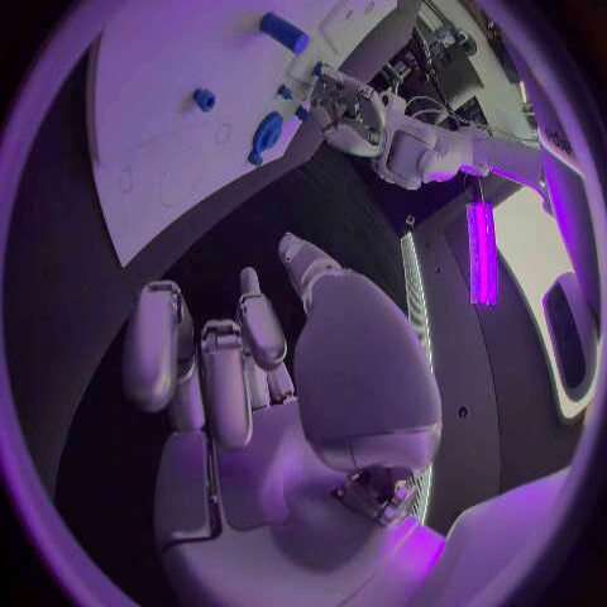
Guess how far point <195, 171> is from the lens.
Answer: 15.3 centimetres
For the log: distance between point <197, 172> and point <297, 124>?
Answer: 26.2 centimetres
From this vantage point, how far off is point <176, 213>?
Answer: 17.0 centimetres
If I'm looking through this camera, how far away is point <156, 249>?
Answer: 18.1 centimetres
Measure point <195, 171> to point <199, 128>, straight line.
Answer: 4.9 centimetres
